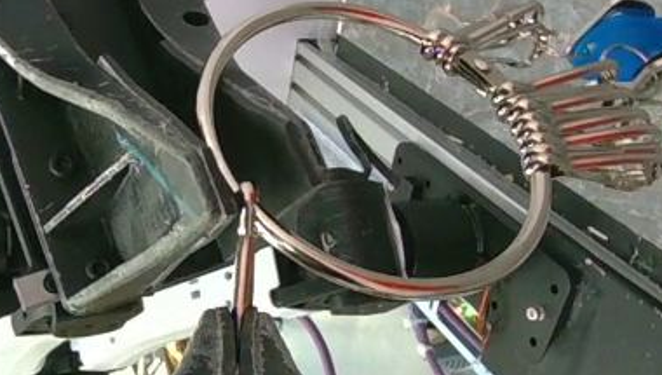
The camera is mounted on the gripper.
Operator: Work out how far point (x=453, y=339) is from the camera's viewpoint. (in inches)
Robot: about 22.4 inches
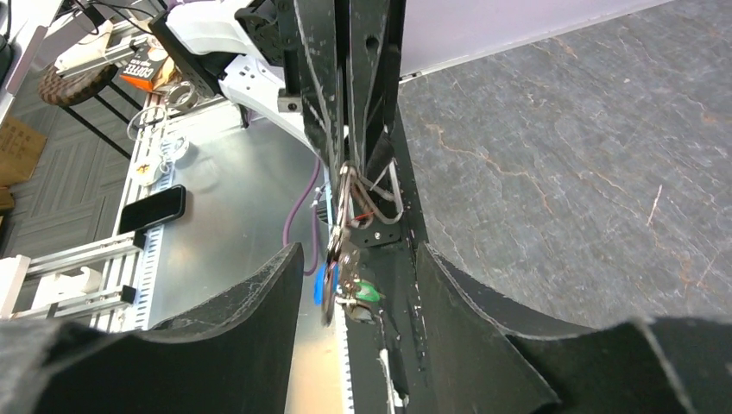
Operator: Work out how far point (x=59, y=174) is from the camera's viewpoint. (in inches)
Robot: about 89.5 inches
